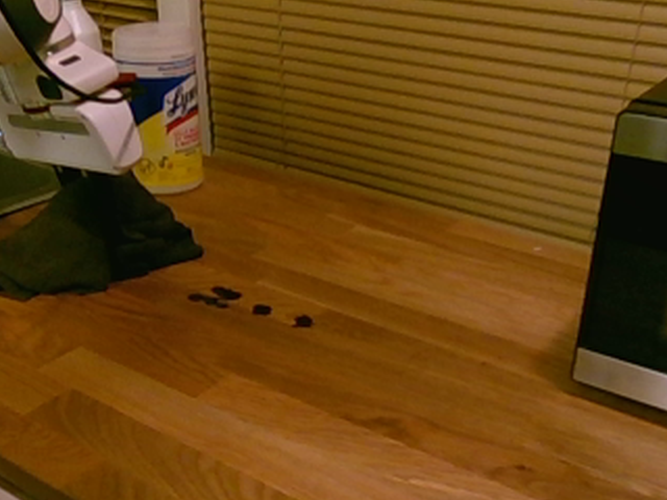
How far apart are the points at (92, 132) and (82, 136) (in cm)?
3.2
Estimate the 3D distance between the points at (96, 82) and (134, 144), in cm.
6.6
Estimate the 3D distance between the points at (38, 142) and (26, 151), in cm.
3.6
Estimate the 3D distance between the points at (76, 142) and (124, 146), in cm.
5.8
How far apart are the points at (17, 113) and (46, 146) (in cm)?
4.9
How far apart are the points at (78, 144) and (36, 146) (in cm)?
8.3
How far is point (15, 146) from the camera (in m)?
0.905
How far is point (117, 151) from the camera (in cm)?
79.4
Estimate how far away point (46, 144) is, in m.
0.859
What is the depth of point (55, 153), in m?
0.858
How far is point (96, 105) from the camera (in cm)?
77.7
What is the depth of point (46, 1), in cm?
70.6
